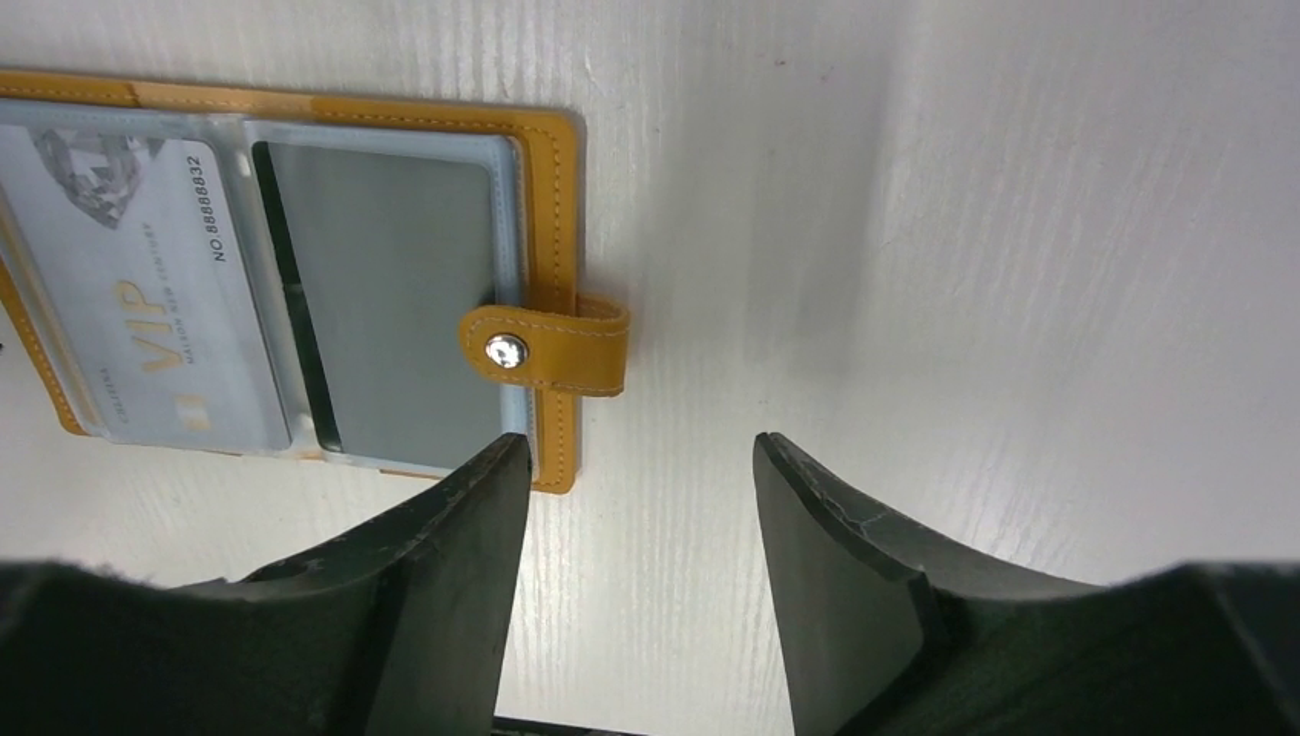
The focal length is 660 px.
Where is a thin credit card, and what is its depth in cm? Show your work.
Pixel: (128, 246)
Edges: (89, 121), (173, 445)
Size in pixels = √((173 − 89)² + (445 − 121)²) = 335 px
True size ≈ 9.3 cm
Distance = focal length × true size ÷ size in pixels = 660 × 9.3 ÷ 335 = 18.3 cm
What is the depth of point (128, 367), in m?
0.189
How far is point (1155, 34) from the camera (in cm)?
12.4
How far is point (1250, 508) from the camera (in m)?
0.172
